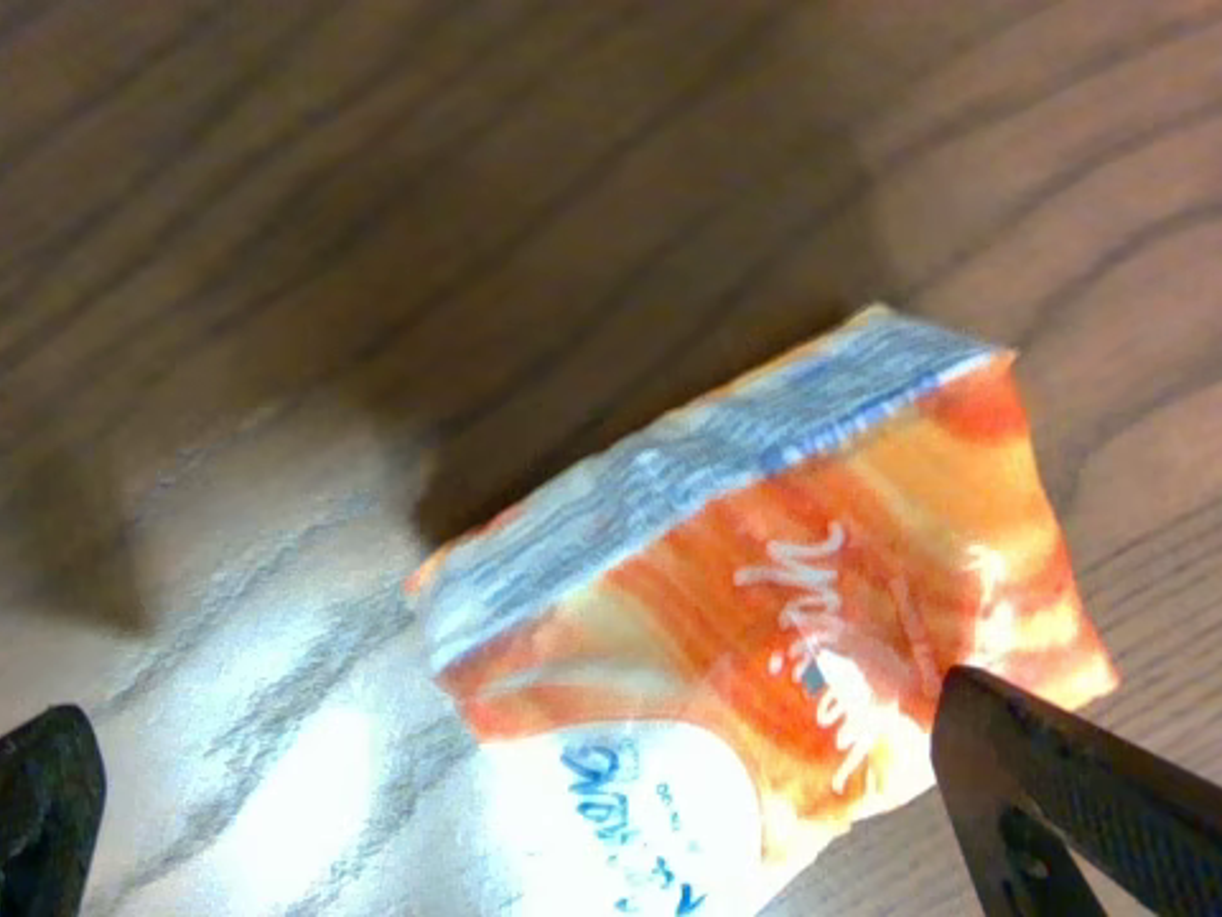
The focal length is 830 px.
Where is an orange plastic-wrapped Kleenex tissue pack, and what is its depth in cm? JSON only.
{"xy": [701, 622], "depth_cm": 8.7}
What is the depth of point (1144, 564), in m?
0.130
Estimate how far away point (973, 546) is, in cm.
8.9
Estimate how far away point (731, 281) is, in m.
0.110
